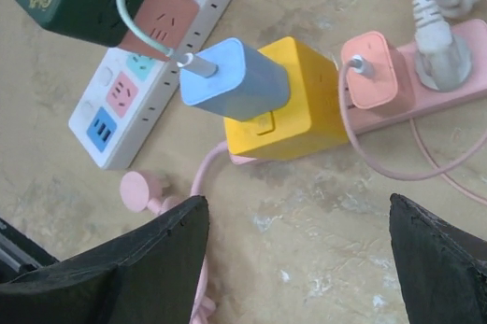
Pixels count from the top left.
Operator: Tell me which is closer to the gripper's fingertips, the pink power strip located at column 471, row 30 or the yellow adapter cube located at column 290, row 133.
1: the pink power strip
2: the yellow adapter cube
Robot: 2
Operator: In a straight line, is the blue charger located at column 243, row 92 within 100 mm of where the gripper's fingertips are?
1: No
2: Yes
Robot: 2
